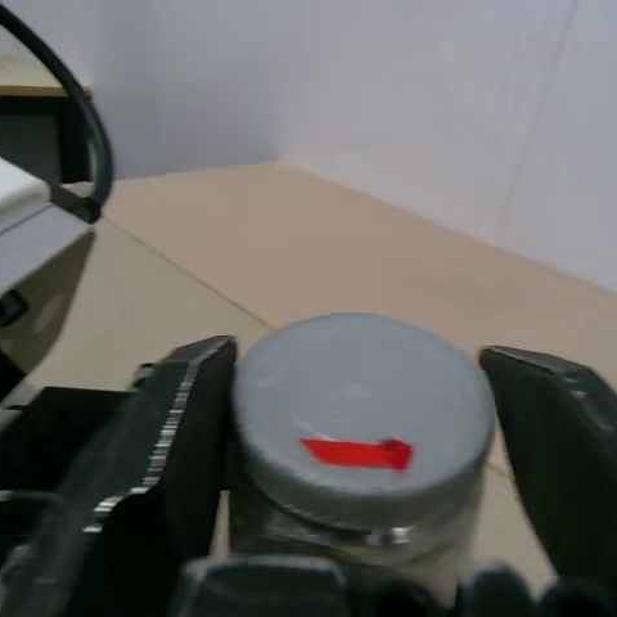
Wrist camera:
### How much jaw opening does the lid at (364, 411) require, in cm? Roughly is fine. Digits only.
4

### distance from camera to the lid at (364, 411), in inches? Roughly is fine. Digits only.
3

